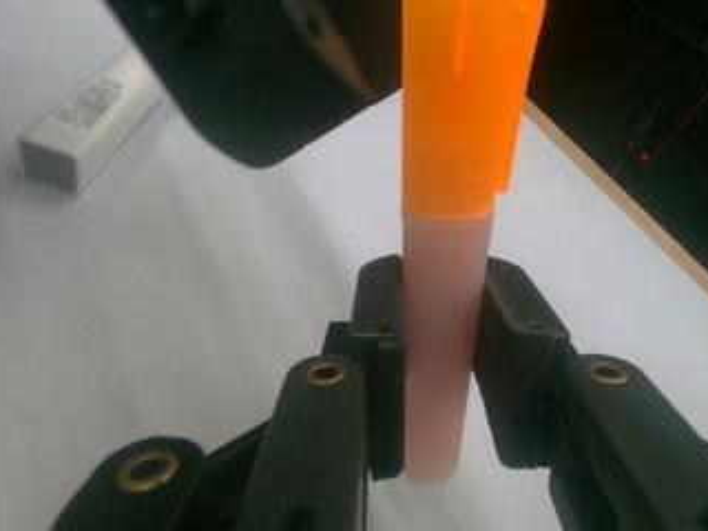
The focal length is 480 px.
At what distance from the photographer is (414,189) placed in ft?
0.256

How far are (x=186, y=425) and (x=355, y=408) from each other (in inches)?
4.07

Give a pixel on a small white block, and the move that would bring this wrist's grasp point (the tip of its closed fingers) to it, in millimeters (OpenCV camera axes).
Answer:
(85,118), offset (-120, -63, 80)

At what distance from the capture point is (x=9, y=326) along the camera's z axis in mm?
148

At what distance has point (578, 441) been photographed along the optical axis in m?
0.065

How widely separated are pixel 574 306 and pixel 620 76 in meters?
1.275

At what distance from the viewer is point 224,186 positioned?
0.224 m

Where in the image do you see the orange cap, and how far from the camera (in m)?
(465,89), 0.068 m

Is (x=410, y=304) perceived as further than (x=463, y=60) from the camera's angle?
Yes

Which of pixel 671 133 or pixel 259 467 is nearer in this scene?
pixel 259 467

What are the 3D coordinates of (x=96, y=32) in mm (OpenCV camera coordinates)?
(-140, -127, 271)

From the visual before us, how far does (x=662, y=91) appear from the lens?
1.696m

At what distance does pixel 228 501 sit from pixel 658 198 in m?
2.081

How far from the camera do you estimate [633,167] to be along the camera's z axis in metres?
1.848

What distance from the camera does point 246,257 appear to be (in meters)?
0.201

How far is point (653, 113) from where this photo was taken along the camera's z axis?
1.731m

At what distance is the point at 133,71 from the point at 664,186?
198.6 centimetres

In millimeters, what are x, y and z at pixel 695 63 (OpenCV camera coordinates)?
(701, -416, 931)

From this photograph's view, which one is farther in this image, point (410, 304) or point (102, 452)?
point (102, 452)
